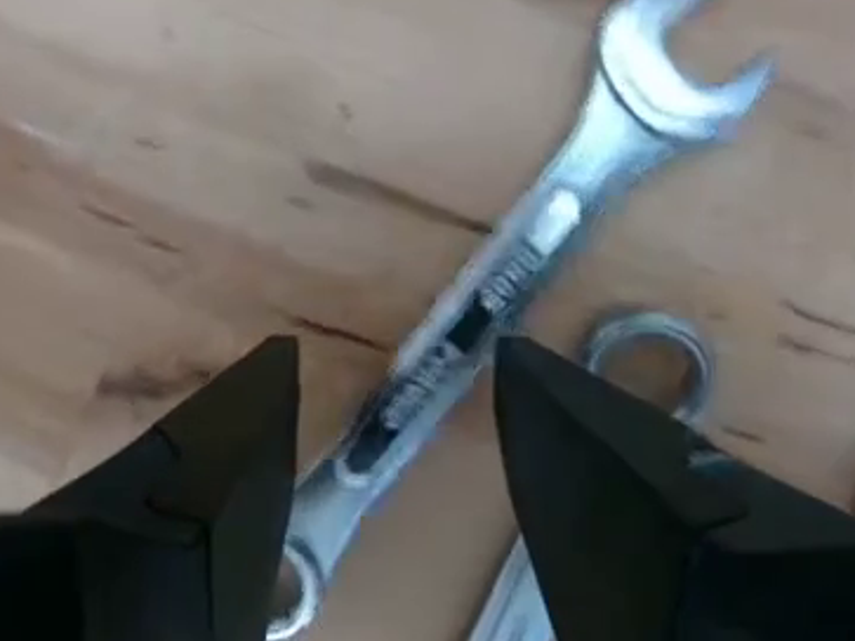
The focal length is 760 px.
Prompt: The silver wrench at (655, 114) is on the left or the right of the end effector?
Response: right

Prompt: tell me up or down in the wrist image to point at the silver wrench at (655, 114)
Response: up

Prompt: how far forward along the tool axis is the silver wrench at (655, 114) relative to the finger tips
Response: 0.6 inches

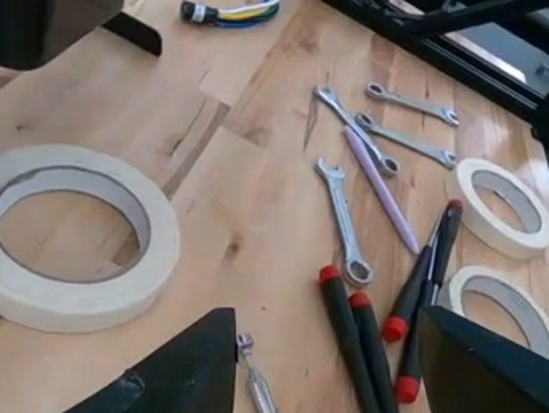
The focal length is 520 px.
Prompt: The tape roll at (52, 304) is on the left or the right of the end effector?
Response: left

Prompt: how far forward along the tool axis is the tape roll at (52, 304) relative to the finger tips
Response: 4.7 inches

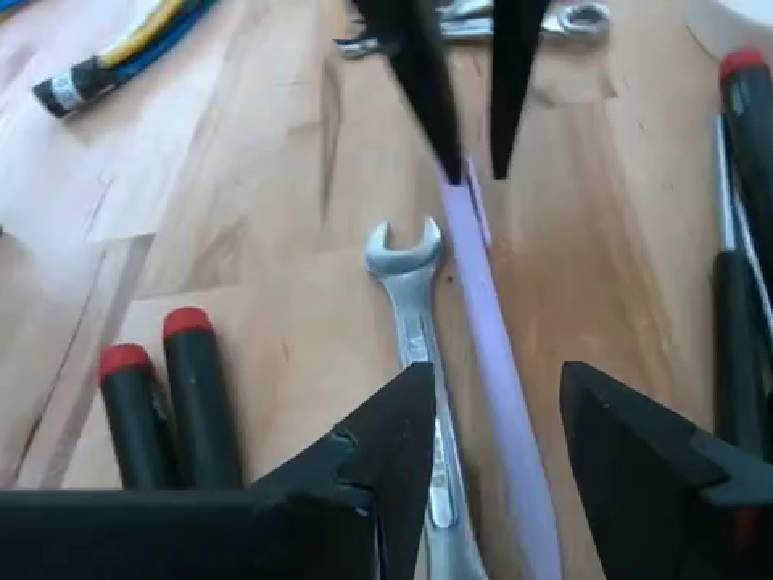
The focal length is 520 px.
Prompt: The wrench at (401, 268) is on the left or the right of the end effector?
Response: left

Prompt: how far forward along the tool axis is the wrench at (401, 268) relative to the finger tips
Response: 2.2 inches

